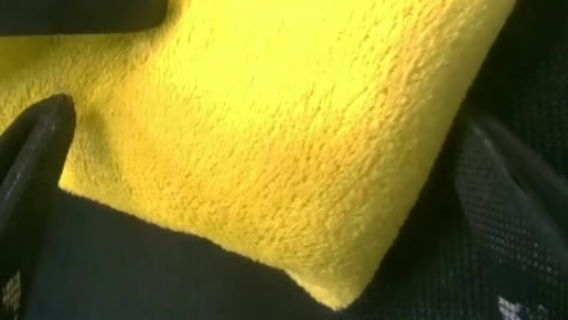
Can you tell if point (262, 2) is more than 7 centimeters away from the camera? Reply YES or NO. YES
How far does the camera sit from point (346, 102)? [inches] 4.0 inches
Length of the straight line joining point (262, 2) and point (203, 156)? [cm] 3.8 centimeters
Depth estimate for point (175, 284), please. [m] 0.166 meters
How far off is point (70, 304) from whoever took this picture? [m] 0.191 meters
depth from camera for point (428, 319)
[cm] 12.9 centimeters
